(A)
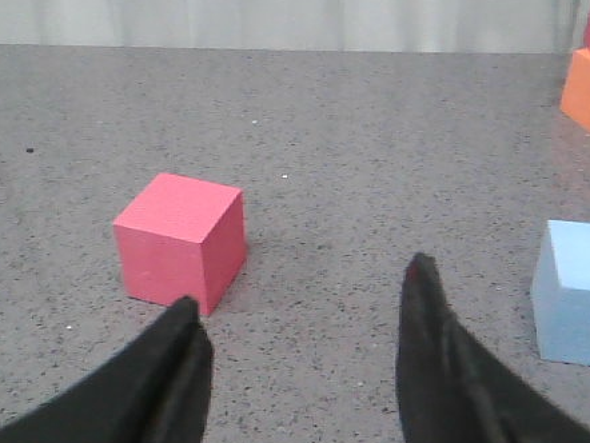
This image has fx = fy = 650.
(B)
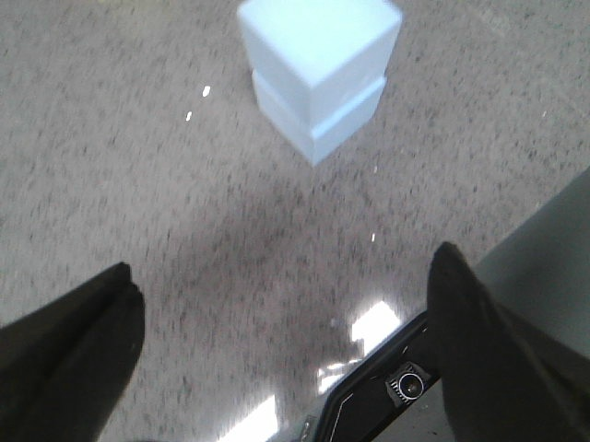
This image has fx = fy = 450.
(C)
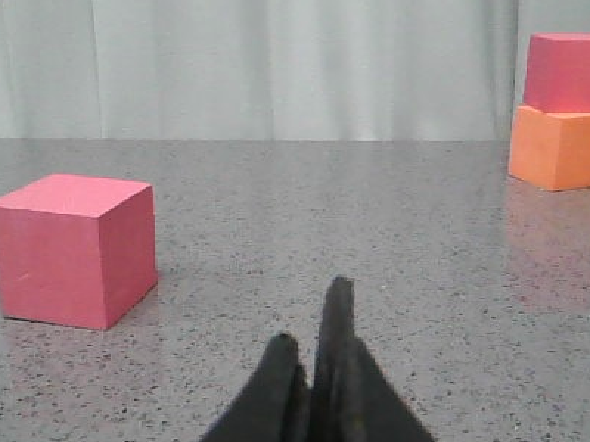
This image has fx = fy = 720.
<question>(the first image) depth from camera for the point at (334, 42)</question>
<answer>Approximately 76.4 centimetres.</answer>
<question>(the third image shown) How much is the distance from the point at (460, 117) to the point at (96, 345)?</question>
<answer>Roughly 53.4 centimetres.</answer>
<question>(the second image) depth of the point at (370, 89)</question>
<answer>That's 27.9 centimetres.</answer>
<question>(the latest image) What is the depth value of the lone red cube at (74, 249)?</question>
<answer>Roughly 35.8 centimetres.</answer>
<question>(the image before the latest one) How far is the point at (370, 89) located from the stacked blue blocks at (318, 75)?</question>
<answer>Close to 7.3 centimetres.</answer>
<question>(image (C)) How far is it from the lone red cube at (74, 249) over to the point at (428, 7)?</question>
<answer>~51.0 centimetres</answer>
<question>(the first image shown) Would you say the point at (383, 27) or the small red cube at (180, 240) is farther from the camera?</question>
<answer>Looks like the point at (383, 27).</answer>
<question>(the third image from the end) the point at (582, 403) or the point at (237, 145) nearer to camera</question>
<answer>I'd say the point at (582, 403).</answer>
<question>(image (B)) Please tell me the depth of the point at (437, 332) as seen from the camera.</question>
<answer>Around 10.2 centimetres.</answer>
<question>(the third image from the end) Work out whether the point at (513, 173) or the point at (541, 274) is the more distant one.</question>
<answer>The point at (513, 173) is farther.</answer>
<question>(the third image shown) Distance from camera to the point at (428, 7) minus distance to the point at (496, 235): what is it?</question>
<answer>24.4 centimetres.</answer>
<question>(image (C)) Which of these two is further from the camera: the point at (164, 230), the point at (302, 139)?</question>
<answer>The point at (302, 139) is farther.</answer>
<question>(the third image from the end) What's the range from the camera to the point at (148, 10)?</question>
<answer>It's 76.5 centimetres away.</answer>
